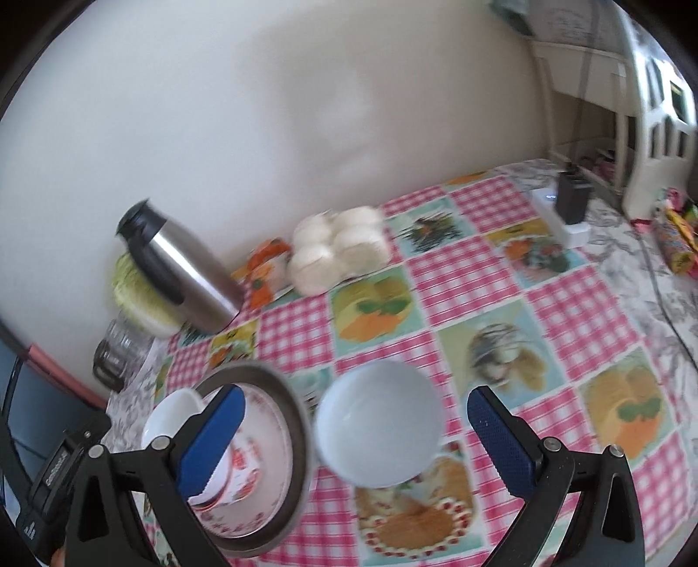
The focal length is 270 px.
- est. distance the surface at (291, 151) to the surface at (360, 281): 0.289 m
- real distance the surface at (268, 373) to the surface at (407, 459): 0.171 m
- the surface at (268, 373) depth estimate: 0.280 m
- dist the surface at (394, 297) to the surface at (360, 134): 0.324 m
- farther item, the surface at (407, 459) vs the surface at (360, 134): the surface at (360, 134)
